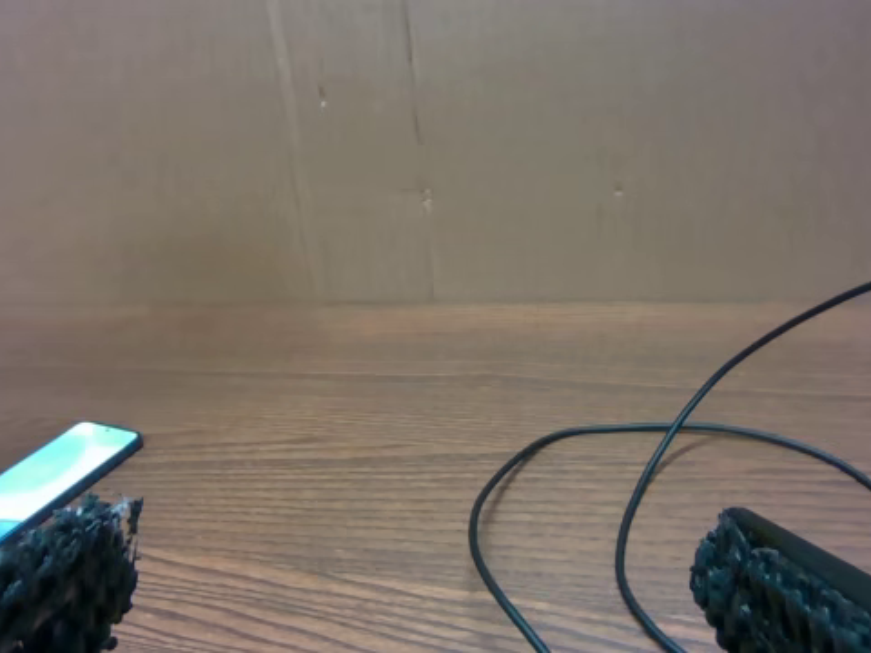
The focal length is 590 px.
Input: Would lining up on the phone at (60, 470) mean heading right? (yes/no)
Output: no
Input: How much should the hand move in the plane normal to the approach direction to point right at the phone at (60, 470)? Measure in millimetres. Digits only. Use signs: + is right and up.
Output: [-273, -206]
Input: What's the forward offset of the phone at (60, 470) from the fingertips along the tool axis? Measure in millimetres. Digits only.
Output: 273
